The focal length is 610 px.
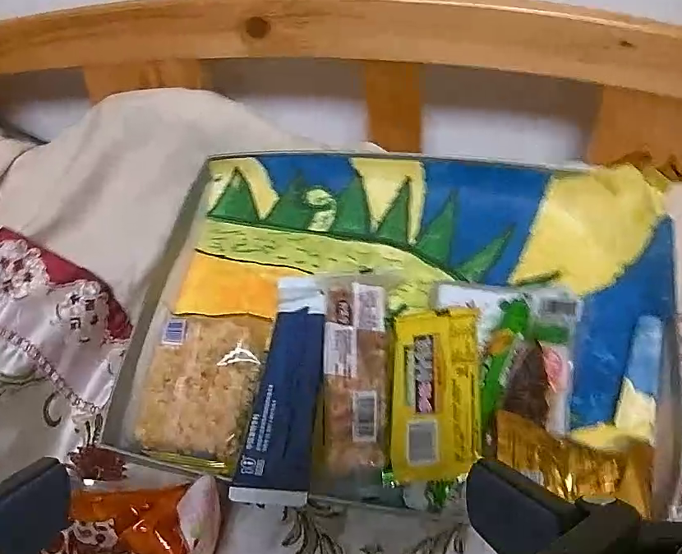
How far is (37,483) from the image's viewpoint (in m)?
0.10

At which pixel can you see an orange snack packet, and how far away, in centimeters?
(147, 518), 31.4 centimeters

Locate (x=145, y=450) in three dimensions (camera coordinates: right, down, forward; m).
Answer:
(-0.123, 0.109, 0.365)

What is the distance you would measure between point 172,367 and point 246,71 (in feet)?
0.83

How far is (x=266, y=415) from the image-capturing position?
35.2 centimetres

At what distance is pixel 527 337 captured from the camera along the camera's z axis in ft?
1.19

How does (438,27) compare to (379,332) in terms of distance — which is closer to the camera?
(379,332)

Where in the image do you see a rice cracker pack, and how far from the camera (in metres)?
(196, 390), 0.380 metres

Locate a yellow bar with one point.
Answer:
(430, 399)

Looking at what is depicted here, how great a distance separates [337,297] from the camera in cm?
39.1

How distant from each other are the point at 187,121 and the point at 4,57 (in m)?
0.22

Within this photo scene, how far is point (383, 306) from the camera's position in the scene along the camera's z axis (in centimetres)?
37.9

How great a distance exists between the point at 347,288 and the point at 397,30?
0.648ft

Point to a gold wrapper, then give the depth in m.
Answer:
[566,464], 0.299 m

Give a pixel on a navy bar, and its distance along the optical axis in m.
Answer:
[283, 399], 0.359 m

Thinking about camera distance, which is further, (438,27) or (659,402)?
(438,27)

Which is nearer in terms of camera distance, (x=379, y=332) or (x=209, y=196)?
(x=379, y=332)

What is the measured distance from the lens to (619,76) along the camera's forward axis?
0.41m

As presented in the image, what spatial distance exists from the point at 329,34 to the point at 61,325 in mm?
289

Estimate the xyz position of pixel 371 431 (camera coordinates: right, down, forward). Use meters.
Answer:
(0.018, 0.085, 0.335)

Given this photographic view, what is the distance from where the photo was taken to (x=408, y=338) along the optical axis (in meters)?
0.36

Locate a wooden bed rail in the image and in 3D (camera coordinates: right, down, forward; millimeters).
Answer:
[385, 29], at (36, -183, 430)

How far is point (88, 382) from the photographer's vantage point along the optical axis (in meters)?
0.41
